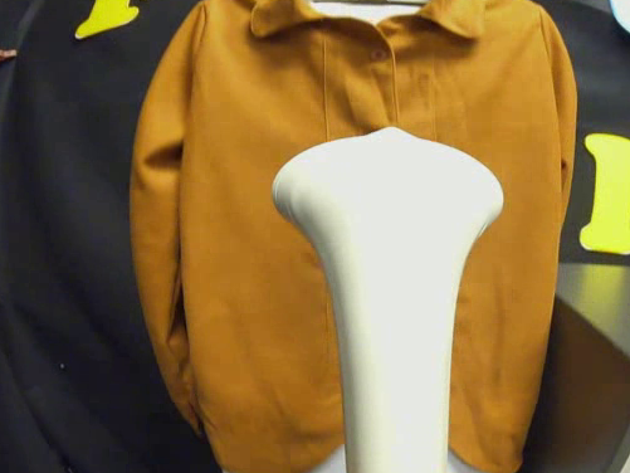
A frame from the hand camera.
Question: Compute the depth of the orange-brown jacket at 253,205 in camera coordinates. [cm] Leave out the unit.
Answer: 37.5

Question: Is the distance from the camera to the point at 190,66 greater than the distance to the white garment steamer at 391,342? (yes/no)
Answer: yes

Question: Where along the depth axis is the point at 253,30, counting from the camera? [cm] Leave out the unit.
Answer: 36.4

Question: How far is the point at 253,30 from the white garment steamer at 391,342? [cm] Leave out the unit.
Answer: 38.6

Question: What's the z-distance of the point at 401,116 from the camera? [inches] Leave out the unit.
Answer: 14.2

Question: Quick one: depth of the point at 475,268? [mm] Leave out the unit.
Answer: 357

